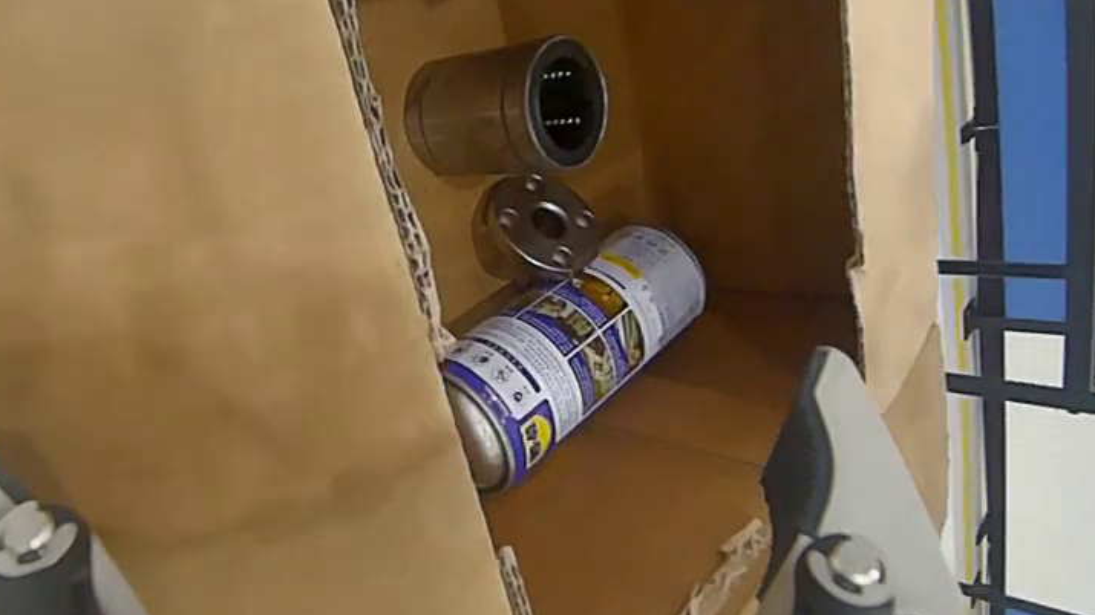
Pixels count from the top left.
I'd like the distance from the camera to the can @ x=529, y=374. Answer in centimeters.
approx. 29.5 cm
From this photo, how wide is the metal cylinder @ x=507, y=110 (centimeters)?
approx. 4.7 cm
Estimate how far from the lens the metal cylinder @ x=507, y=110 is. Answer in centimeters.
approx. 27.2 cm
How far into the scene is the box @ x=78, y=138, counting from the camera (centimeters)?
approx. 10.4 cm
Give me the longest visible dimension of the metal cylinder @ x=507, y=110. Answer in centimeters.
approx. 8.4 cm
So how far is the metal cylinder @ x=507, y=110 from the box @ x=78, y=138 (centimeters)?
approx. 19.1 cm
